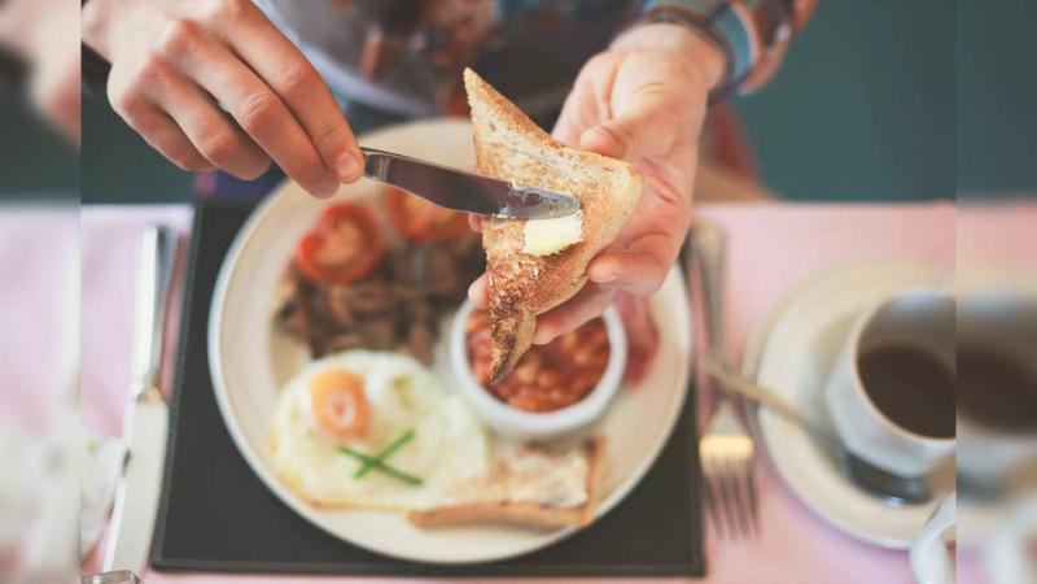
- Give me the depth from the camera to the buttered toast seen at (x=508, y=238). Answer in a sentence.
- The camera is 47.7 cm from the buttered toast seen at (x=508, y=238).
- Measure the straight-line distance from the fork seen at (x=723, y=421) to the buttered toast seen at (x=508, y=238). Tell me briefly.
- Close to 23.2 cm.
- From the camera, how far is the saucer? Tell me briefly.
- Roughly 64.9 cm from the viewpoint.
